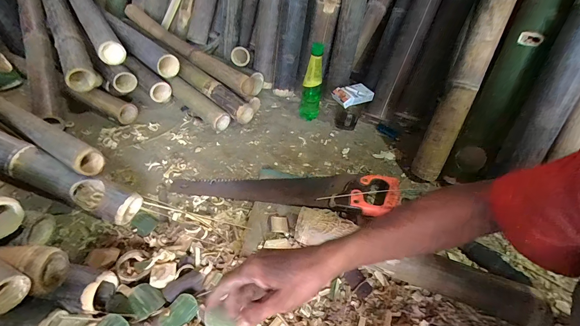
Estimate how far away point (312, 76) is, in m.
0.77
